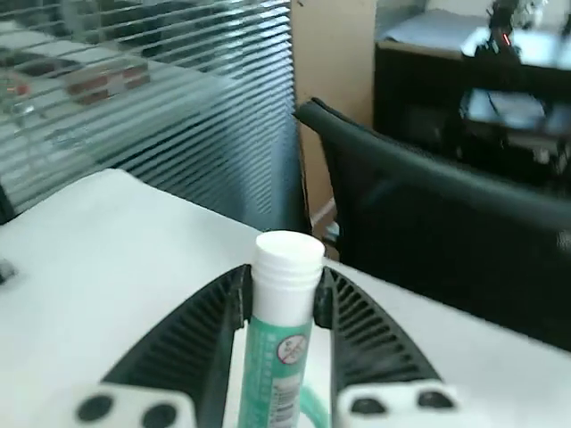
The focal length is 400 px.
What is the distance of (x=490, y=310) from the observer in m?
0.522

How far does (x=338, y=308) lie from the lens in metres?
0.111

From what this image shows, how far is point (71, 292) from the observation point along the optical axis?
45.9 centimetres

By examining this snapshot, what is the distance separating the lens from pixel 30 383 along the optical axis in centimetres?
37.8

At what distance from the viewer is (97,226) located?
0.541m

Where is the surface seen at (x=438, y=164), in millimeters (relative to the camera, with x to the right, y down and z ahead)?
(119, -42, 339)

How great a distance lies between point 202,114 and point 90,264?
19.84 inches

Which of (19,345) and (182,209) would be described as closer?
(19,345)

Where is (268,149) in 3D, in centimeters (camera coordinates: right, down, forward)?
(-8.0, -18.2, 112.4)

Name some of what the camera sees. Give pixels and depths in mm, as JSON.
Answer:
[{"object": "glue stick", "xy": [281, 349], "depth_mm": 134}]

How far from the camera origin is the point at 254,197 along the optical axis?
3.794ft

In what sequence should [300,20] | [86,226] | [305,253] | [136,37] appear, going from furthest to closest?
[300,20] > [136,37] > [86,226] > [305,253]

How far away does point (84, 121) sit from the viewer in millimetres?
693

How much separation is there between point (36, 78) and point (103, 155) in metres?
0.159

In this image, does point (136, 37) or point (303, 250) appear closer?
point (303, 250)

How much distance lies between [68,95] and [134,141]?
5.71 inches

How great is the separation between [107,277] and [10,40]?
1.289ft

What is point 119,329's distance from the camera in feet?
1.385
